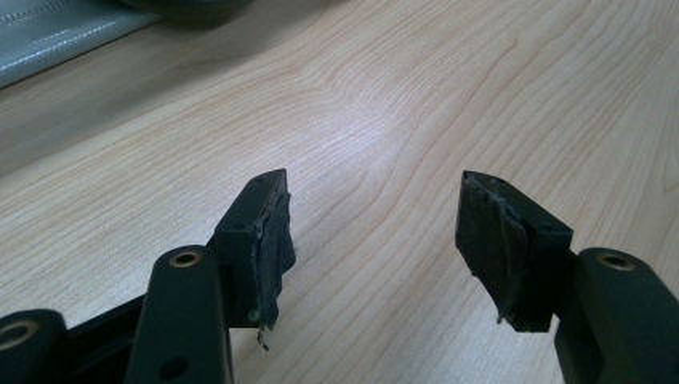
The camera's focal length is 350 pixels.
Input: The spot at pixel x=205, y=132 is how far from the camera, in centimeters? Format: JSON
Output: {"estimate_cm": 15.3}
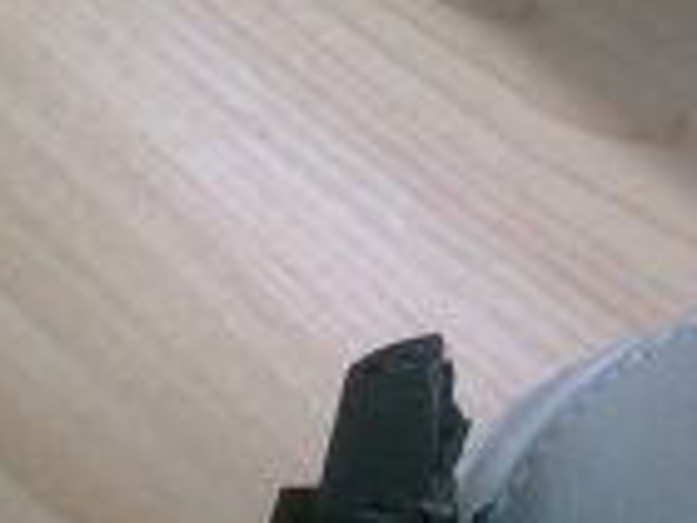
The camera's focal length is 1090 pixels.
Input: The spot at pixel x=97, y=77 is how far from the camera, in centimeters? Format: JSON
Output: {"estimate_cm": 19.4}
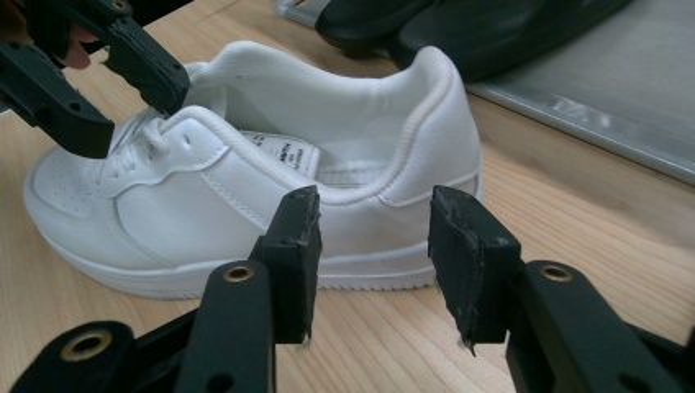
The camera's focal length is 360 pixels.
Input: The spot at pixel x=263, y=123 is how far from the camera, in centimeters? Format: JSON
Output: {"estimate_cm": 20.4}
